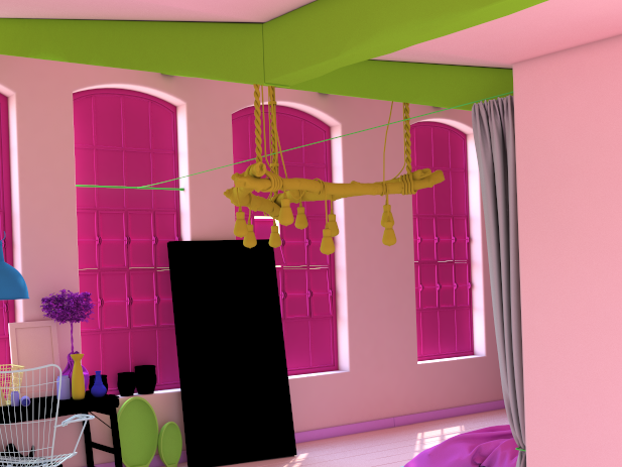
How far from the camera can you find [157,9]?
4016 millimetres

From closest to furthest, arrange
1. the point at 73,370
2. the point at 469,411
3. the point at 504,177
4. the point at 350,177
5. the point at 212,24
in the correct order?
the point at 212,24 < the point at 504,177 < the point at 73,370 < the point at 350,177 < the point at 469,411

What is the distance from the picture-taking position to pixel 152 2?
368cm

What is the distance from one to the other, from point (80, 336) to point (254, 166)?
11.1 ft

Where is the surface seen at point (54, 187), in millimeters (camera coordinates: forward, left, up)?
(8071, 2341, 426)

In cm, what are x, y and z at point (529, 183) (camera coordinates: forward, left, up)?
(500, -119, 27)

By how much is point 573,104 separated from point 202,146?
496cm

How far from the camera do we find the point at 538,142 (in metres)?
4.96

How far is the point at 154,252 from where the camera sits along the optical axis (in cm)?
891

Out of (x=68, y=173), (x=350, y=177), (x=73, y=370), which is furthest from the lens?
(x=350, y=177)

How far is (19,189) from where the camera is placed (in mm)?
7860

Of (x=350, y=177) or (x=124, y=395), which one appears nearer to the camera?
(x=124, y=395)

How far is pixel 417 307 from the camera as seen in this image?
11.2m

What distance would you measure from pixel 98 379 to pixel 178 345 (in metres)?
1.13

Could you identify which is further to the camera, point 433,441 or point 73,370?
point 433,441

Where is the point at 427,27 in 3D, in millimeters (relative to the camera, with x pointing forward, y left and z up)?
(3316, -420, 742)

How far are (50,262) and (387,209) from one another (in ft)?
10.9

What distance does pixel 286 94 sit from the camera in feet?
32.2

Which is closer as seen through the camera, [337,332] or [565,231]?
[565,231]

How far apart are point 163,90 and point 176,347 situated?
100 inches

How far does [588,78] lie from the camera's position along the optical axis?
186 inches

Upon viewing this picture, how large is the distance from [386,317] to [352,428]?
1.37 m

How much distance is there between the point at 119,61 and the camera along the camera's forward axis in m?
5.16
